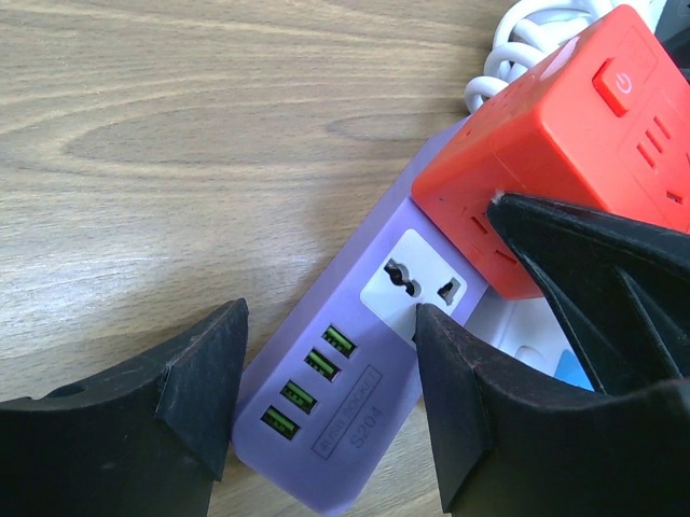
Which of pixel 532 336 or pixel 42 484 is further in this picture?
pixel 532 336

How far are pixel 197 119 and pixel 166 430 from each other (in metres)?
0.12

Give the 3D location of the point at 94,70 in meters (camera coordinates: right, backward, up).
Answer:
(-0.087, -0.144, 0.067)

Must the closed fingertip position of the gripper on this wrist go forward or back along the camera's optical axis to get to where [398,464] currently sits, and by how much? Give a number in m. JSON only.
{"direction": "forward", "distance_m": 0.025}

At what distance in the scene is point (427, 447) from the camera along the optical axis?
181mm

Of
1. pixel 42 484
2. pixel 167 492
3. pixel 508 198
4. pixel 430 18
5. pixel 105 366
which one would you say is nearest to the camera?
pixel 42 484

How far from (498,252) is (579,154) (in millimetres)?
45

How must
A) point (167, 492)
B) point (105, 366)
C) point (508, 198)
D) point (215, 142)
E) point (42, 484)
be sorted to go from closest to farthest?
point (42, 484), point (167, 492), point (508, 198), point (105, 366), point (215, 142)

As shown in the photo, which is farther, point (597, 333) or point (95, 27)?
point (95, 27)

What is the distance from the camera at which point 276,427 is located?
12.3 cm

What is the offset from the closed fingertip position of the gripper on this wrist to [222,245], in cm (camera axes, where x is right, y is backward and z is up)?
(-4.0, -0.6, 2.3)

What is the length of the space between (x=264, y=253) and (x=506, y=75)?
13.2cm

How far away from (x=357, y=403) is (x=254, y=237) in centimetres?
7.2

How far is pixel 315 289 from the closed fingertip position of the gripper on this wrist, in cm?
1.0

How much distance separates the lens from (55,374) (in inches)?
5.19

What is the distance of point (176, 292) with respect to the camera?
148 millimetres

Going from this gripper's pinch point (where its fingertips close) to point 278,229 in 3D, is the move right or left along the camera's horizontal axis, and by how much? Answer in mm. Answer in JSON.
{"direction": "left", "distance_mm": 21}

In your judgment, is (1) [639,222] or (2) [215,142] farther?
(2) [215,142]

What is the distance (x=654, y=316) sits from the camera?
10.0 centimetres

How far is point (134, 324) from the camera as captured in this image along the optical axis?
0.14 metres

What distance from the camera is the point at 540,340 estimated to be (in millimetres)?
172

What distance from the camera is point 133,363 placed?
0.09 metres

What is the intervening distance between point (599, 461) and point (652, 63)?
116mm

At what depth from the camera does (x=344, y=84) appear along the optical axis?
0.18 m

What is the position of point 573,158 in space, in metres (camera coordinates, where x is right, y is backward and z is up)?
(0.055, -0.102, 0.026)

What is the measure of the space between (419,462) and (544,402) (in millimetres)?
135

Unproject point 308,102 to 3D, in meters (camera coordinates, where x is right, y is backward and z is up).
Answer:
(-0.016, -0.174, 0.067)
